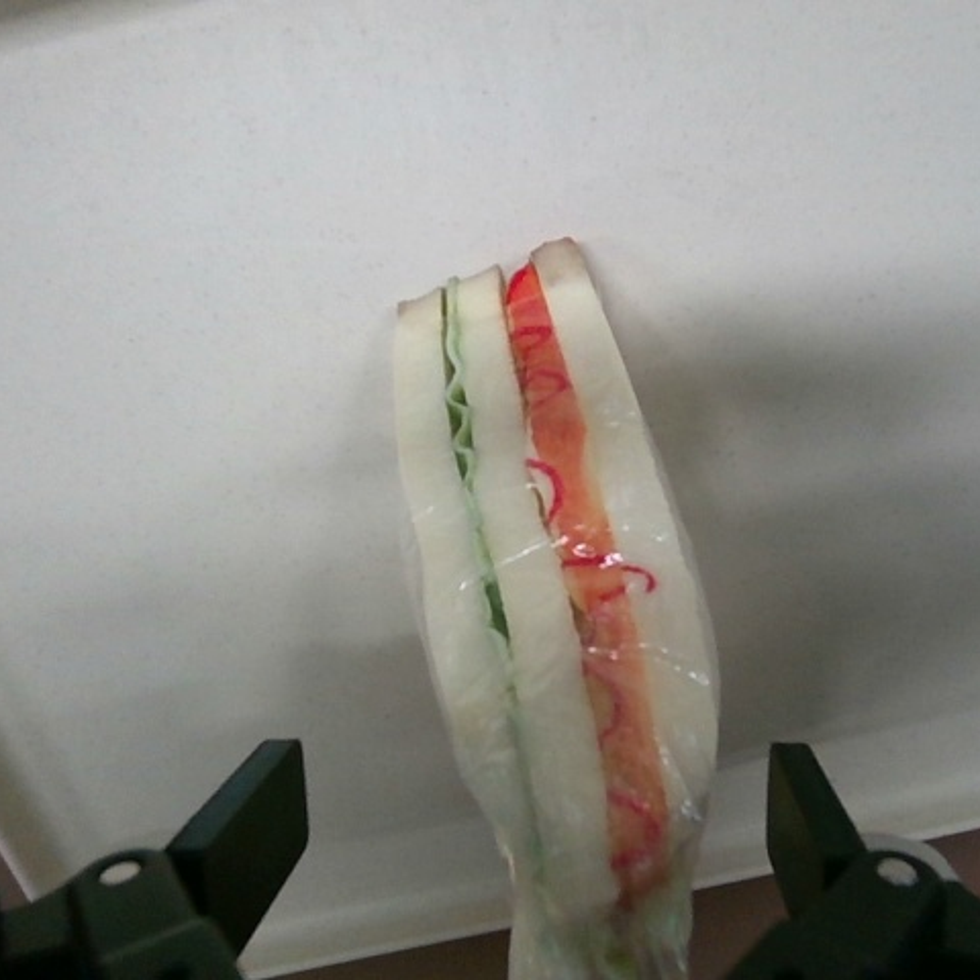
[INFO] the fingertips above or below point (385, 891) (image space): above
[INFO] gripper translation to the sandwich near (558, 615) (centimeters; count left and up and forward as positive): -0.4, +3.5, -1.6
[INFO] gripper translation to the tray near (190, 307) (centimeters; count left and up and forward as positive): +8.7, +9.3, +4.4
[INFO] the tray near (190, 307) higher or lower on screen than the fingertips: higher
